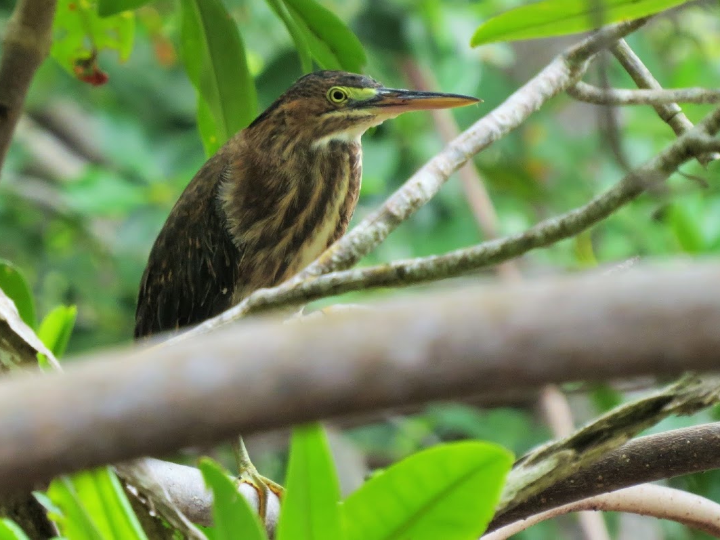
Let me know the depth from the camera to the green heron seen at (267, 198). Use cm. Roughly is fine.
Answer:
It's roughly 86 centimeters from the lens.
